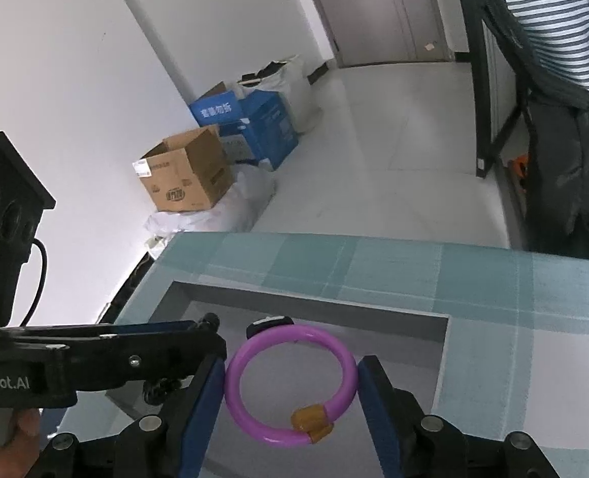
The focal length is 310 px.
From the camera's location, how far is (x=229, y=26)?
4.278ft

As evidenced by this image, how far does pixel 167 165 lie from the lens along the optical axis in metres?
0.89

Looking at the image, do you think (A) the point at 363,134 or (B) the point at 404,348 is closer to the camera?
(B) the point at 404,348

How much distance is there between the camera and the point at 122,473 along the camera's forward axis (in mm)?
47

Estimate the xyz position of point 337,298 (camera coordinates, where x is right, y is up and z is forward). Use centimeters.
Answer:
(3.2, -4.3, 22.8)

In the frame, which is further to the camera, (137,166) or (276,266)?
(137,166)

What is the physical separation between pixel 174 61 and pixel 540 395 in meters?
1.44

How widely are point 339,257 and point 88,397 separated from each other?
10.99 inches

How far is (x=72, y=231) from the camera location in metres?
0.83

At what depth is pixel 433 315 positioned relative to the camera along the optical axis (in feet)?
0.41

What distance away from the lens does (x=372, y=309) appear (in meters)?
0.14

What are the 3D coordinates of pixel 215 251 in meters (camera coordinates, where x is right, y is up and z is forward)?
(-0.082, -0.012, 0.319)

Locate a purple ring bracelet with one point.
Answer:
(347, 375)

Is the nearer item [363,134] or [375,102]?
[363,134]

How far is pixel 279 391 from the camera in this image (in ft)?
0.60

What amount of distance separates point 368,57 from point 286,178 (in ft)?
4.89

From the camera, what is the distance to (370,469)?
129mm

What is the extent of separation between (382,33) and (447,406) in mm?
2339

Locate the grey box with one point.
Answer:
[439, 335]
